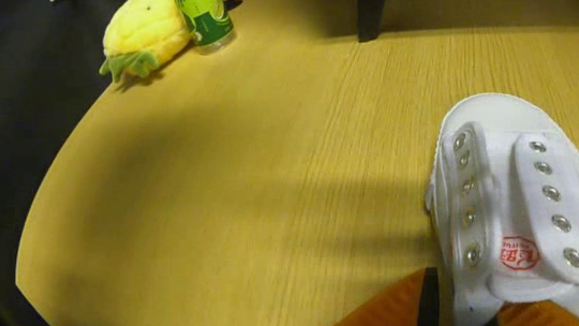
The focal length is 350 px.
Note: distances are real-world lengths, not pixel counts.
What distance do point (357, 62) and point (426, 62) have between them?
0.208ft

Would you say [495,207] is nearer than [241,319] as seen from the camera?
Yes

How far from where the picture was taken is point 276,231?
232 millimetres

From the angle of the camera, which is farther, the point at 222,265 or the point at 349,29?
the point at 349,29

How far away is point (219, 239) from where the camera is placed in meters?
0.246

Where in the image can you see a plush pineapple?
(144,35)

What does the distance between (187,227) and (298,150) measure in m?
0.113

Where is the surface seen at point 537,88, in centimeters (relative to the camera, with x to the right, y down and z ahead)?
(18.2, -6.4, 20.9)

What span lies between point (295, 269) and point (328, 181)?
71mm

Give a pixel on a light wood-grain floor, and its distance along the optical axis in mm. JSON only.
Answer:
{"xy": [240, 177], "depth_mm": 271}

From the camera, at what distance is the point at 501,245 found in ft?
0.367

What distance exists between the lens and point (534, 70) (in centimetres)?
21.9

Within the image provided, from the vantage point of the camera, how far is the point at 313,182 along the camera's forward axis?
24.1 centimetres

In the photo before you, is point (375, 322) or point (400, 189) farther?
point (400, 189)

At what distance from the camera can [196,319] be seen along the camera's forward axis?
21.9 centimetres

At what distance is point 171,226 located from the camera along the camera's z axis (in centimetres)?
27.3

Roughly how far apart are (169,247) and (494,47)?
0.334 m

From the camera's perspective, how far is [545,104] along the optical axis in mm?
198

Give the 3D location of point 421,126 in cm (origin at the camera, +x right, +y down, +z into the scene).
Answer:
(9.2, -3.0, 23.2)
